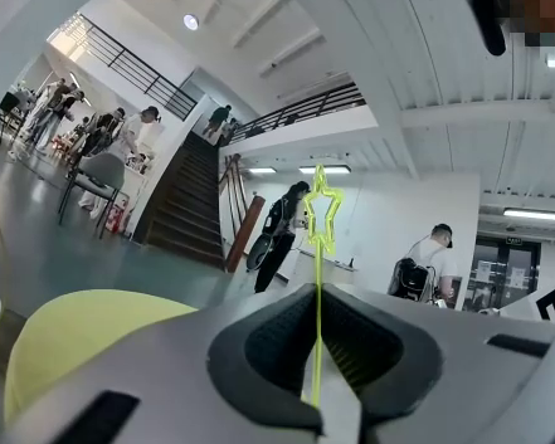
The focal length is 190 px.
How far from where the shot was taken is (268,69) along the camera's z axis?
5700mm

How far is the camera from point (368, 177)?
307.4cm

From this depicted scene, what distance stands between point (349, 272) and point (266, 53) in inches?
279.77

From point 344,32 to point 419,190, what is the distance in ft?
7.781

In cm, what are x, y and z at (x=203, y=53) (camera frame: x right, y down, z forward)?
(-286.6, -559.0, 501.7)

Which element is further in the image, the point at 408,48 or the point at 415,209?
the point at 415,209

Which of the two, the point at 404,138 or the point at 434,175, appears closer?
the point at 404,138

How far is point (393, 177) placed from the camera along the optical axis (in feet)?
8.864

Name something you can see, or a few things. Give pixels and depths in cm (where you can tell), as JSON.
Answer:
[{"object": "staircase", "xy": [185, 205], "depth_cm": 331.7}, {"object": "thin yellow-green star stick", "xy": [320, 286]}]

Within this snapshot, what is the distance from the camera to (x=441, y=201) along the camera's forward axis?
203.4 cm

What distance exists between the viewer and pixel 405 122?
157.6 cm

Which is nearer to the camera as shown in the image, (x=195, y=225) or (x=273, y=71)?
(x=195, y=225)

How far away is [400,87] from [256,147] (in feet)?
10.269

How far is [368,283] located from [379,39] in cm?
291.8

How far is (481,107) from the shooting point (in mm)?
918

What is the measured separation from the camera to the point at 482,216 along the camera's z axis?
2.400 metres

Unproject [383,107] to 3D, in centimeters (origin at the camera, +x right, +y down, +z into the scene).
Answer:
(102.7, -114.1, 148.5)

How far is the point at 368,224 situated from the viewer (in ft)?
9.216
